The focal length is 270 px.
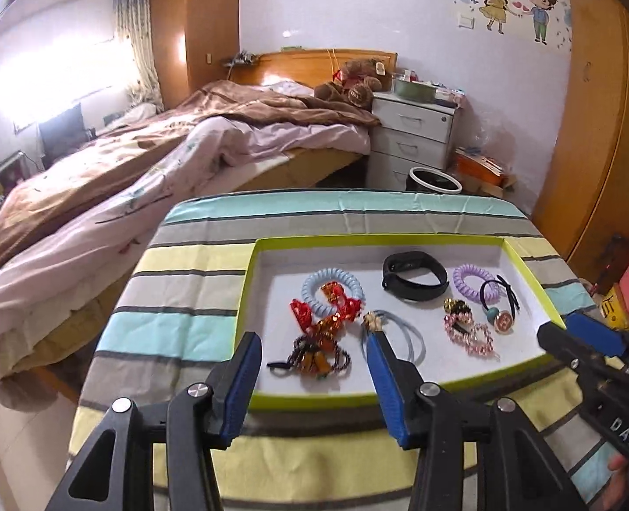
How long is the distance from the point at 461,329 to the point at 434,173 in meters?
1.120

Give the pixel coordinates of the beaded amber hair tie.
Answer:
(315, 358)

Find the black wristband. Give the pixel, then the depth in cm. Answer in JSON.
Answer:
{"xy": [416, 274], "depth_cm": 25.9}

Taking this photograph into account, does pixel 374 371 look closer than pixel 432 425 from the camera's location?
No

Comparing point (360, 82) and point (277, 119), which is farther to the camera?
point (360, 82)

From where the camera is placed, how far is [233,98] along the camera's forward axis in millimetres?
1546

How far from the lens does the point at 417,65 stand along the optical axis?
1.261 metres

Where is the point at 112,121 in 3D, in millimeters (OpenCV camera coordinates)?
(-1939, -1320, 1808)

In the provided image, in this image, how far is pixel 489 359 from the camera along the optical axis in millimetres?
179

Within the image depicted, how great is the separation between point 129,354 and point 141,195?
0.438m

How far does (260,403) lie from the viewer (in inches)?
5.77

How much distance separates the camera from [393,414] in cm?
7.3

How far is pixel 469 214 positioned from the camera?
1.182ft

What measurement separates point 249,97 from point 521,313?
180.0 cm

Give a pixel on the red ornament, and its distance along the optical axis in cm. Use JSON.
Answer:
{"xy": [350, 309], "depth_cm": 20.4}

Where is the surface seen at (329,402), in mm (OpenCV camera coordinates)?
(9, 88, 144)

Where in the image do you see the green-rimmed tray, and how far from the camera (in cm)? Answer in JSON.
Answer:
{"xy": [249, 285], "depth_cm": 21.6}

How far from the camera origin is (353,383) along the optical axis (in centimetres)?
17.3

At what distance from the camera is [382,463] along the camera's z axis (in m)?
0.129

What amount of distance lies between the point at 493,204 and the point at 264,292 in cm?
40.8

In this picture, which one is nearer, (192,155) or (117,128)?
(192,155)
